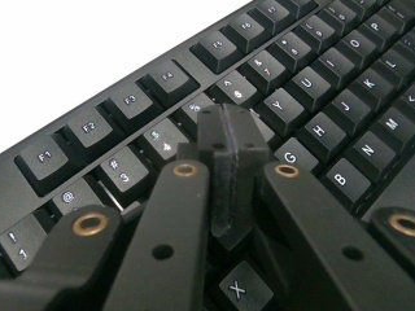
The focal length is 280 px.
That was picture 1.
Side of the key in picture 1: left.
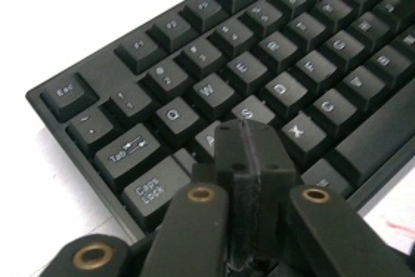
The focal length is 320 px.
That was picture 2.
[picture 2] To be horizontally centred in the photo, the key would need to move right.
